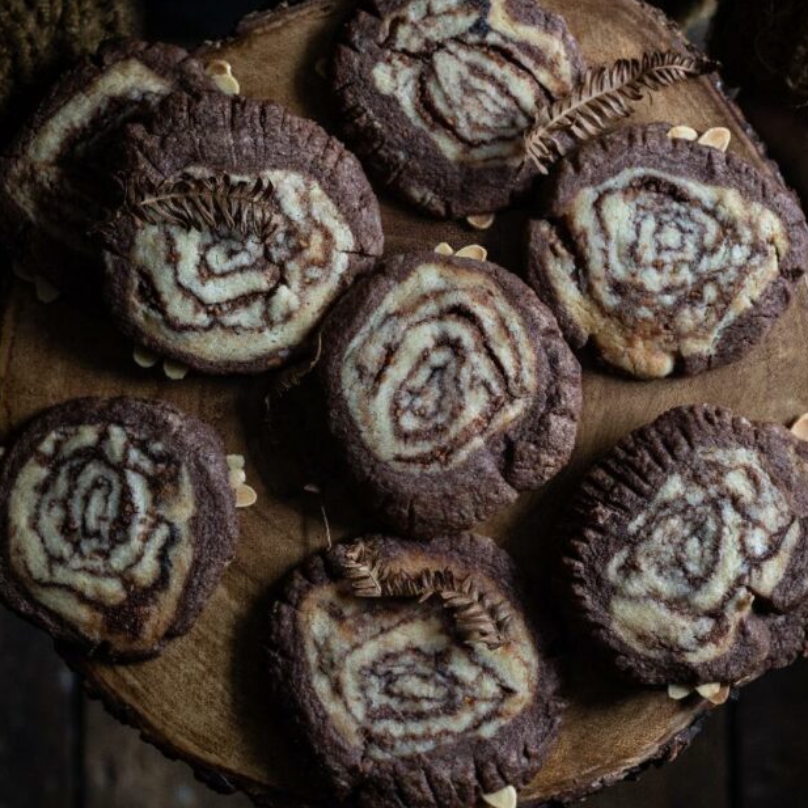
The longest side of the dried fern sprig at (606,100) is approximately 2 inches.
Along the camera's viewing axis, the chocolate swirl cookie at (713,549) is 21 inches out.
The dried fern sprig at (606,100) is at a depth of 21 inches.
